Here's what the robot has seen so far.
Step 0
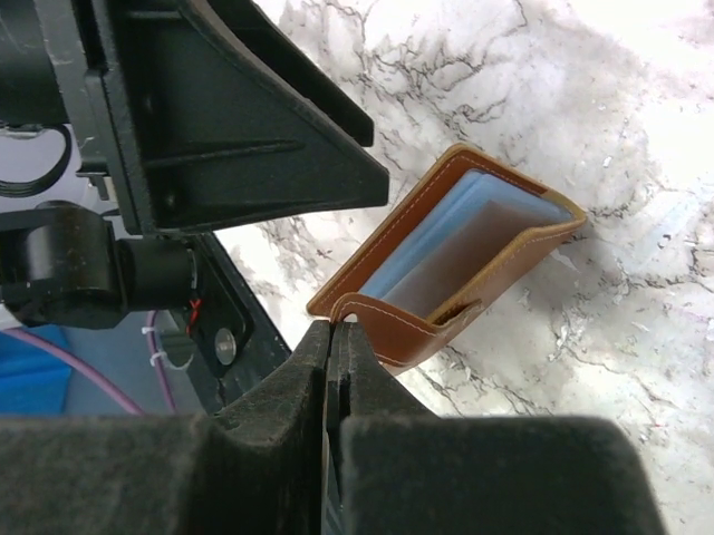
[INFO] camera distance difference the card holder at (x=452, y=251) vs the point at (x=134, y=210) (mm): 35
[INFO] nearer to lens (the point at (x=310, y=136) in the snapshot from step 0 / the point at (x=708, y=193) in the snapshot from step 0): point at (x=310, y=136) in the snapshot from step 0
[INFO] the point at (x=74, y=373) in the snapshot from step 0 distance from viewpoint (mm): 685
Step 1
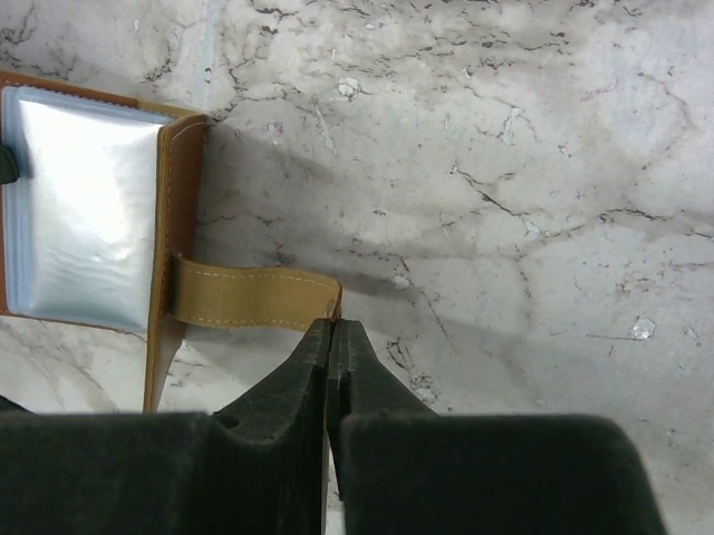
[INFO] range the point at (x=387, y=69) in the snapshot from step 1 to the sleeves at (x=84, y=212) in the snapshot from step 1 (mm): 128
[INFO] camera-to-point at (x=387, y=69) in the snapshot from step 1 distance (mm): 169
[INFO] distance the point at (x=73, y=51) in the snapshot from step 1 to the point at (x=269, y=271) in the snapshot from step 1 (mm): 140
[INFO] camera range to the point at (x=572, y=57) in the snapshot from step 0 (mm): 214
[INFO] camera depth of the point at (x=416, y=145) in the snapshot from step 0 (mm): 273
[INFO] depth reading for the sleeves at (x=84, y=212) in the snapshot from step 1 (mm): 188
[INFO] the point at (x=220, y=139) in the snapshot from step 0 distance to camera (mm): 151
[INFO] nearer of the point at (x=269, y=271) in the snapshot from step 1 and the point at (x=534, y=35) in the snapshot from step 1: point at (x=534, y=35) in the snapshot from step 1
